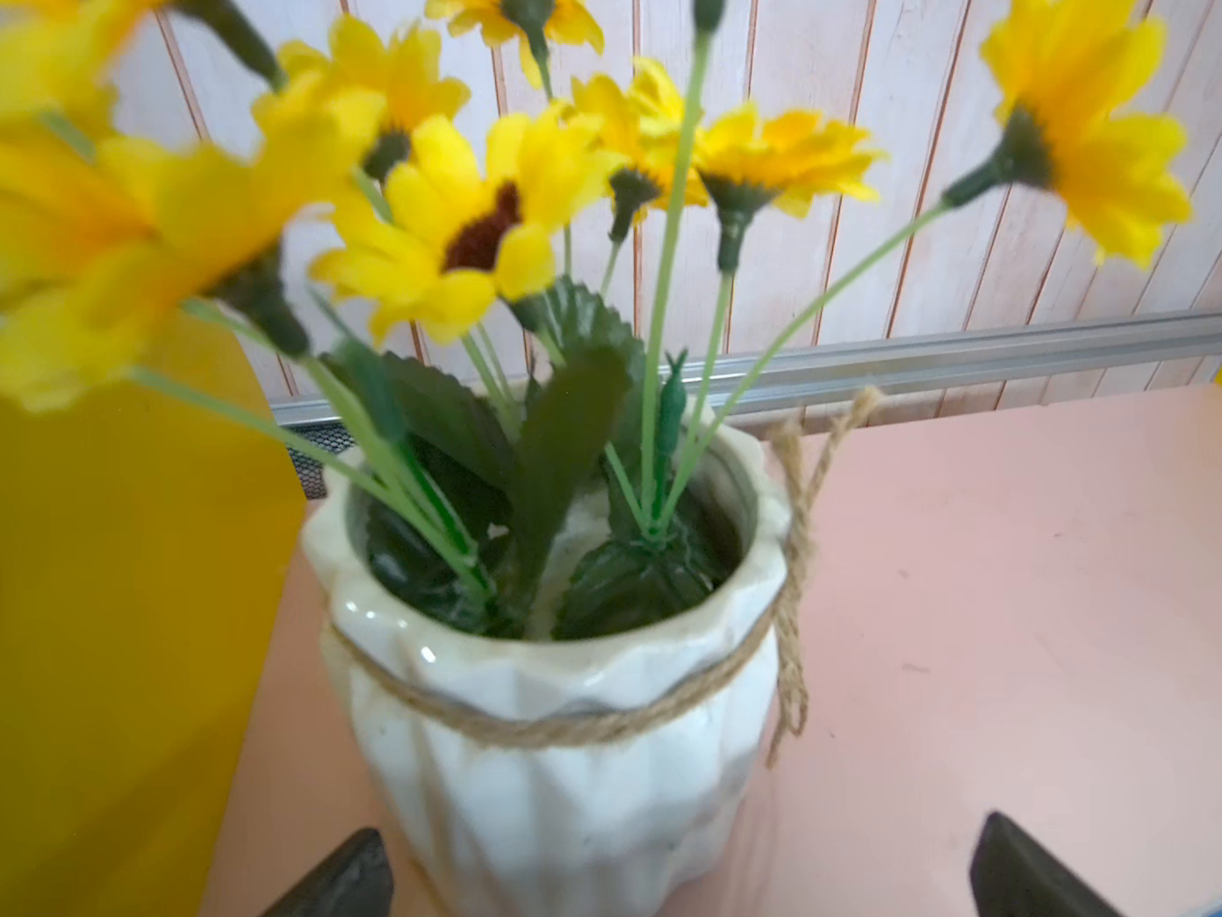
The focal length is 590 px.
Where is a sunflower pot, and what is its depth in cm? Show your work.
Position in the image: (558, 840)
Edge pixels: (349, 720), (777, 670)
Apparent span = sqrt((777 - 349)^2 + (720 - 670)^2) = 431 px
True span ≈ 7.0 cm
Depth = focal length * true span / apparent span = 590 * 7.0 / 431 = 9.6 cm
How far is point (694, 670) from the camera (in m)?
0.086
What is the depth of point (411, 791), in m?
0.097
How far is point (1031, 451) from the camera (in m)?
0.284
